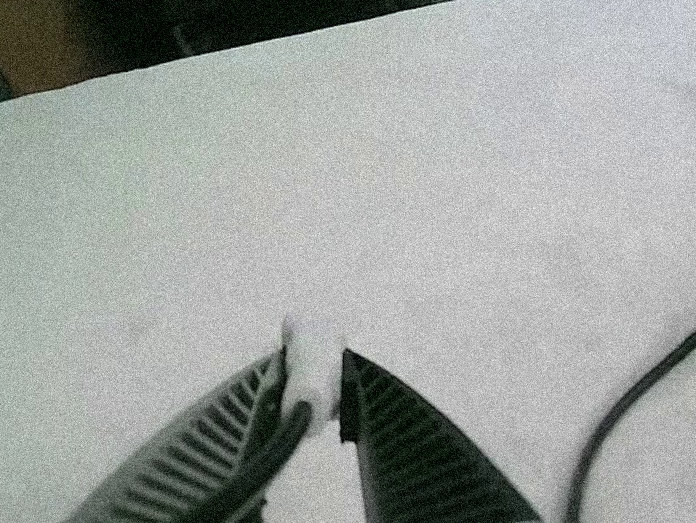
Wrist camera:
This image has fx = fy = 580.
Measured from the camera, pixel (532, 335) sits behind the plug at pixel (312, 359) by 8.9 cm.
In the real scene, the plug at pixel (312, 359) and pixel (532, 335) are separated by 11.6 cm, point to point.
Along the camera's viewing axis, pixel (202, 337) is 23.2 cm out.
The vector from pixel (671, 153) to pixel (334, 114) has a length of 16.6 cm.
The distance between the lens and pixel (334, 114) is 32.2 cm.
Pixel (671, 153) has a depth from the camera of 26.3 cm.
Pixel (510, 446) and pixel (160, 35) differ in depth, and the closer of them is pixel (510, 446).
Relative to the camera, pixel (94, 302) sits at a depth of 25.4 cm.
